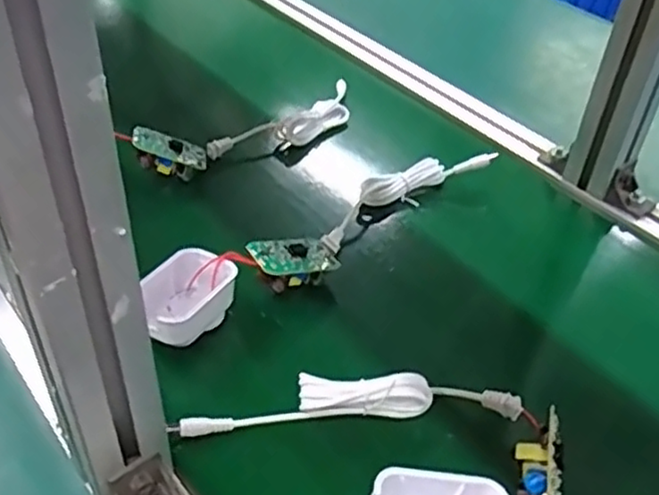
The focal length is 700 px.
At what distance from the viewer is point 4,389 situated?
415 mm

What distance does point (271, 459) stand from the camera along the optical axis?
1.304ft

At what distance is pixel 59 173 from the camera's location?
0.230 m

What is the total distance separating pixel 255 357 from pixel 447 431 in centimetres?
14.2

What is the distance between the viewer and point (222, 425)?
398 mm

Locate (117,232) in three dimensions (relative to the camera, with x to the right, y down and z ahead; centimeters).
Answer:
(-7.8, -0.5, 25.5)

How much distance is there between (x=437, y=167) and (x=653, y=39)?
0.610ft

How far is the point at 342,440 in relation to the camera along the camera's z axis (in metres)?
0.405

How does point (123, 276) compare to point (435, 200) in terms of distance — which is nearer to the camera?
point (123, 276)

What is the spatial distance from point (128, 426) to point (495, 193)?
1.268ft

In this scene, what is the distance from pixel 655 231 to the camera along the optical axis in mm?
564

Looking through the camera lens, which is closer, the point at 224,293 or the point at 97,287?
the point at 97,287

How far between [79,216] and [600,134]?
0.449 meters

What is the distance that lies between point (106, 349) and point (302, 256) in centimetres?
21.4

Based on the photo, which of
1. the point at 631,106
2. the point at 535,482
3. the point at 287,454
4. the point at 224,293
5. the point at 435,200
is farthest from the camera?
the point at 435,200

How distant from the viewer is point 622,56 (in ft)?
1.707

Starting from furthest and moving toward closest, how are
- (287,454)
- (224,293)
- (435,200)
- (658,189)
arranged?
(658,189) → (435,200) → (224,293) → (287,454)

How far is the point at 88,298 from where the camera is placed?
0.267 metres

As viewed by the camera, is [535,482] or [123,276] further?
[535,482]

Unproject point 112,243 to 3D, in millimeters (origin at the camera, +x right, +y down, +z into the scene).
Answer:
(-80, -1, 256)

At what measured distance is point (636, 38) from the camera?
1.675 ft

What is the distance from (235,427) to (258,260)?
0.113 m

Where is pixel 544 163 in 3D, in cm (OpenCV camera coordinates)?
(19.2, -7.5, 62.1)
